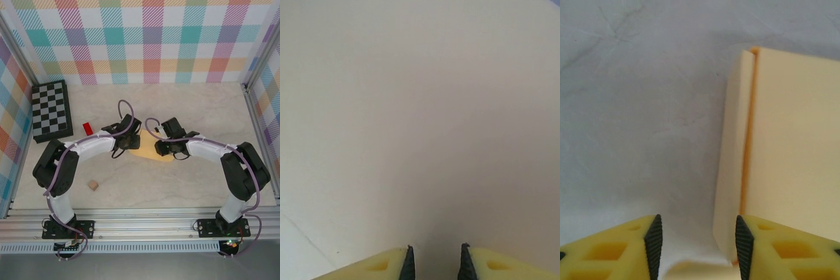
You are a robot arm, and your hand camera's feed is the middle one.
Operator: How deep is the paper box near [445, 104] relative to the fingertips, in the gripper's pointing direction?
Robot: 6.4 cm
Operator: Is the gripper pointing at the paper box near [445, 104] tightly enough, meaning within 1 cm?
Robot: Nope
